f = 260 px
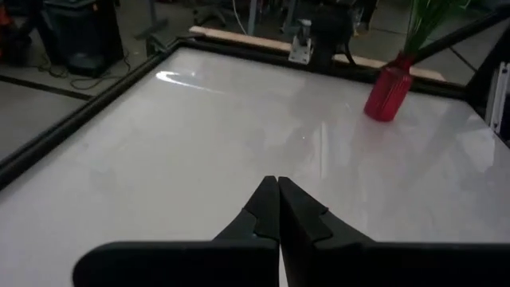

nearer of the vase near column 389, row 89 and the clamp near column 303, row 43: vase
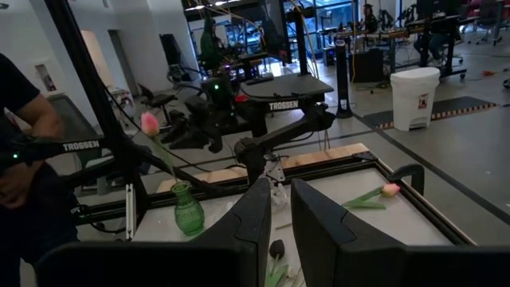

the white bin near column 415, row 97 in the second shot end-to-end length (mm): 651
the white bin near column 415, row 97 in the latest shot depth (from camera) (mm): 2710
